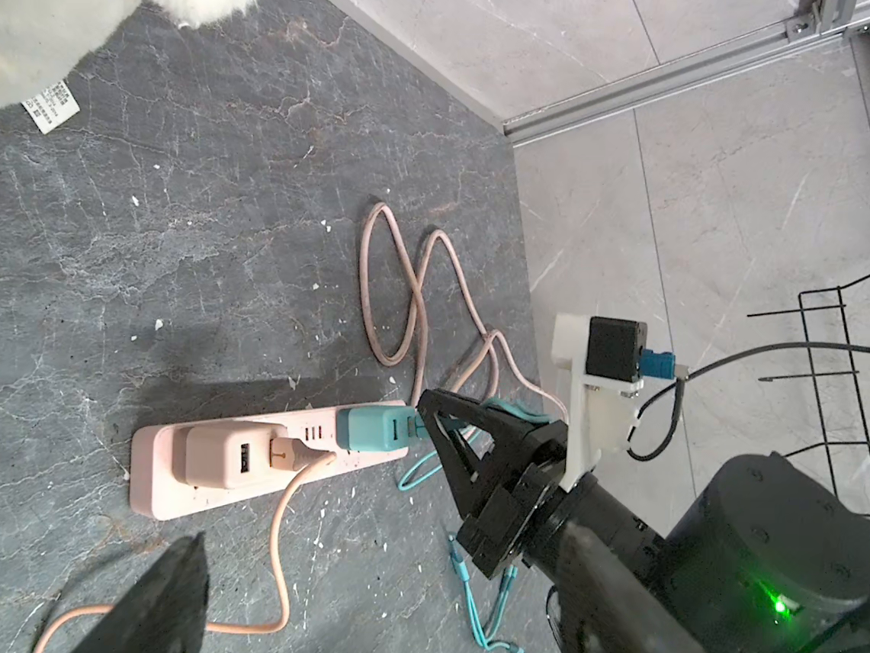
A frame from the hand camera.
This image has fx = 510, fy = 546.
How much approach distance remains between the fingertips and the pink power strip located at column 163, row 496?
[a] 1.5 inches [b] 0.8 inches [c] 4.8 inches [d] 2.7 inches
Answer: [c]
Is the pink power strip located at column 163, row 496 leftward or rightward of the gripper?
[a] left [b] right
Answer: [a]
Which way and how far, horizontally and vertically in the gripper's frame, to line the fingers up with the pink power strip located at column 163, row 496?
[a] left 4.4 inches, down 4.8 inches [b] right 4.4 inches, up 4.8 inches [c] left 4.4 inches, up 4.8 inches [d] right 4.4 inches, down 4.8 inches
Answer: [a]
